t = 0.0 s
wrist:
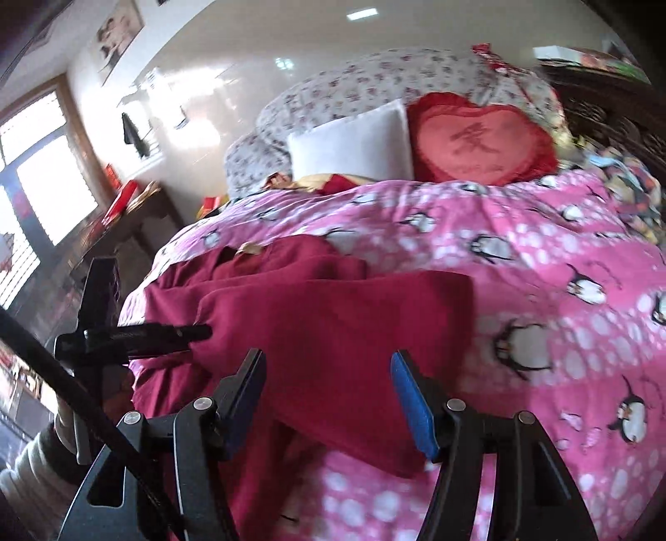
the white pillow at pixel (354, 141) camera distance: 63.5 centimetres
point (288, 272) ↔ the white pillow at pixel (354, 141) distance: 56.3 centimetres
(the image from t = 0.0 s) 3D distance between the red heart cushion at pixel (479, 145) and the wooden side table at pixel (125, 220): 199.8 centimetres
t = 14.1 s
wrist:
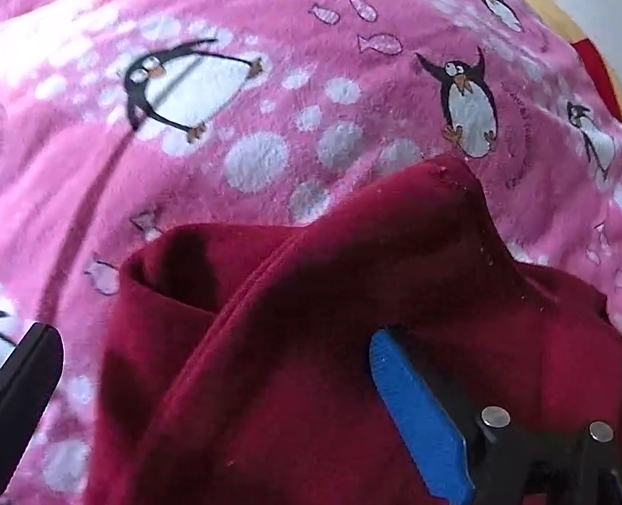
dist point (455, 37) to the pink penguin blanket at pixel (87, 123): 17.3 centimetres
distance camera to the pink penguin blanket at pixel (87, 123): 13.8 centimetres
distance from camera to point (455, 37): 18.0 centimetres
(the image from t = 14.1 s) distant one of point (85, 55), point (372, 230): point (85, 55)
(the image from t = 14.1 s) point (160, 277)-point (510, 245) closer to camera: point (160, 277)
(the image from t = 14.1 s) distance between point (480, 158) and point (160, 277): 14.3 centimetres
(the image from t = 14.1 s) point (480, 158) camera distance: 17.5 centimetres
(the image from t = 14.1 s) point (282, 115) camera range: 14.5 centimetres
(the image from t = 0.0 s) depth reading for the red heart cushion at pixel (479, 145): 48.4 centimetres
